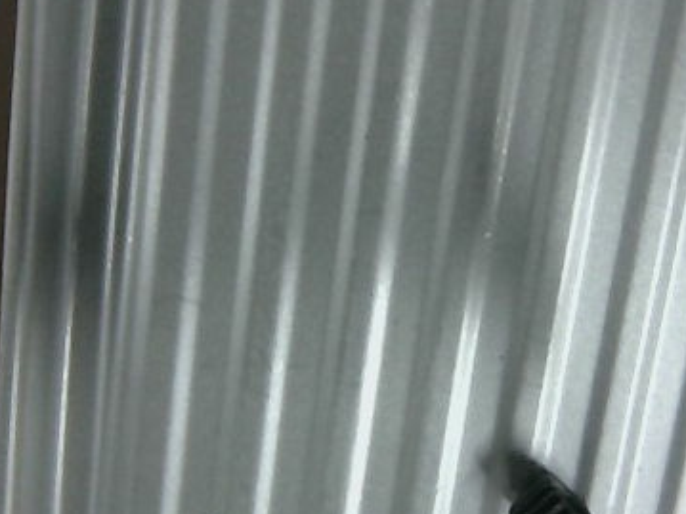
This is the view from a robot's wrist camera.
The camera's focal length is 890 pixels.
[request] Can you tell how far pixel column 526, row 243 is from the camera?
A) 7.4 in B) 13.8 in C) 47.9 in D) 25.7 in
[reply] A) 7.4 in
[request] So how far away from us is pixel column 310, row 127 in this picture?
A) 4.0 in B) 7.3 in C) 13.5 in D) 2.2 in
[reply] B) 7.3 in
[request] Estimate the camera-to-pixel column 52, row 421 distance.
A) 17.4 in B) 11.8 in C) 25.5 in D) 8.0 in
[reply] D) 8.0 in
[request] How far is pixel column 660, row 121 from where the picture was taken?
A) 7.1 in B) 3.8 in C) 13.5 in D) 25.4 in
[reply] A) 7.1 in
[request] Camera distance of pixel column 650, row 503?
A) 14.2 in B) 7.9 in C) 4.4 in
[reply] B) 7.9 in
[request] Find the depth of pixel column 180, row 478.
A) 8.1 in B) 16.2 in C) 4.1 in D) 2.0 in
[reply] A) 8.1 in
